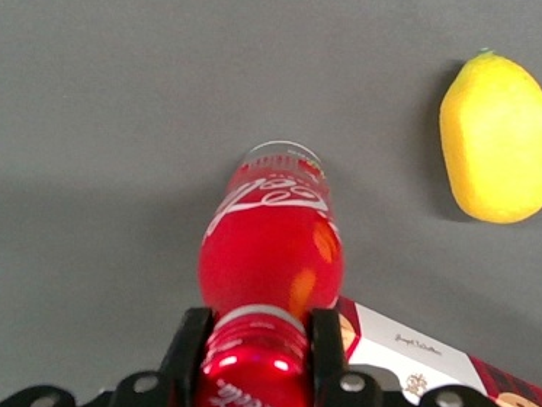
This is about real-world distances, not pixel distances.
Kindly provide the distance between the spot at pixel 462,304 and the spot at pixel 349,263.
about 70 mm
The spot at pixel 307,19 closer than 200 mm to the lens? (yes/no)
no
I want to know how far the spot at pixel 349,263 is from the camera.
about 316 mm
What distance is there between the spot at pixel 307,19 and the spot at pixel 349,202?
about 100 mm
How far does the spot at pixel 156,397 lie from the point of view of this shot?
about 112 mm
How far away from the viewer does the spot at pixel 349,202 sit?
about 306 mm
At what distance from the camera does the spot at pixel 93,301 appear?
about 325 mm
